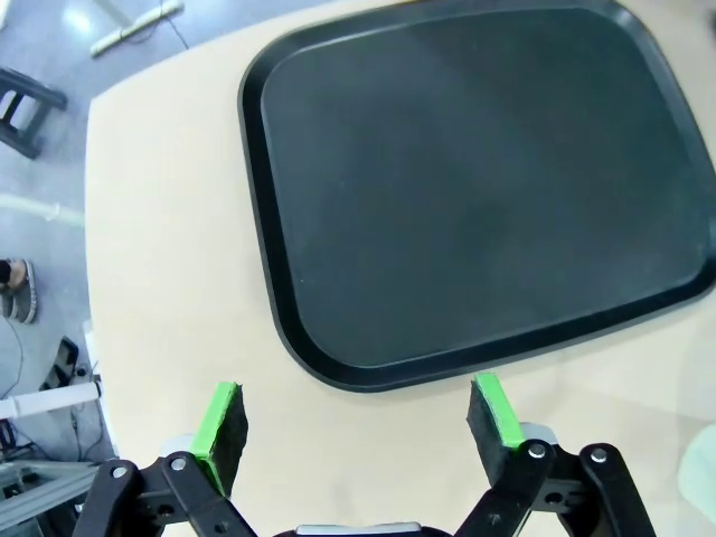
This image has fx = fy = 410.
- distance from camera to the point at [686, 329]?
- The point at [686, 329] sits about 22.5 centimeters away.
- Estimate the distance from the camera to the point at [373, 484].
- It's about 24.9 centimeters away.
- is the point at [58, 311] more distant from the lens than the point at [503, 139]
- yes
